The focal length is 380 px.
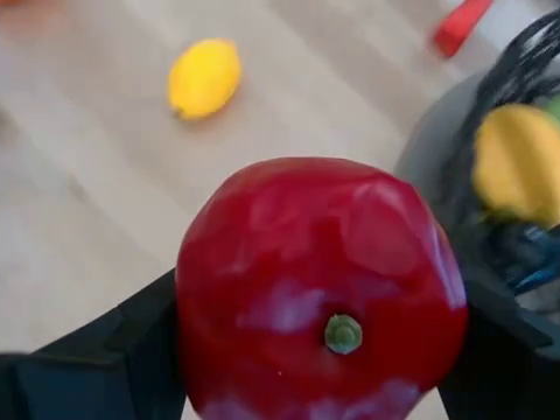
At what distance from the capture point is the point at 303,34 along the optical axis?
35.3 cm

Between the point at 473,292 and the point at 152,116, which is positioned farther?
the point at 152,116

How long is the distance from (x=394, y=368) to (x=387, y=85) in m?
0.332

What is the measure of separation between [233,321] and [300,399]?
0.018 m

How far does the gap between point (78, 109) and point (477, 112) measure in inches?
12.78

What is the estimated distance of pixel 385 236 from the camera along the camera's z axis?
0.219 ft

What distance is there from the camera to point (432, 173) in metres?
0.341

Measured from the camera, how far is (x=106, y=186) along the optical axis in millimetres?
305

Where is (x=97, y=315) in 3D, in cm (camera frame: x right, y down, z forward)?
(-14.1, 8.2, 28.6)

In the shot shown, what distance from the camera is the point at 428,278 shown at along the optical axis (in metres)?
0.067

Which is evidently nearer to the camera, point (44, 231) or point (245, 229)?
point (245, 229)

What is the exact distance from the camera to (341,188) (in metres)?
0.070

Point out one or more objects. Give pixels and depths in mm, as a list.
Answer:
- red apple (321, 286): 64 mm
- basket (552, 163): 280 mm

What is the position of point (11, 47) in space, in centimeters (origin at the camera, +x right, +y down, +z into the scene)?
(-23.2, -14.0, 31.6)

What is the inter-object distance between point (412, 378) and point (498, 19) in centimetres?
43.5

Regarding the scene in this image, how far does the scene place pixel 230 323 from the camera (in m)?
0.065

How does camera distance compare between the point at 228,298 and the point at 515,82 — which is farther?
the point at 515,82

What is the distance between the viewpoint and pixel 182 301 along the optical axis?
7.2 centimetres
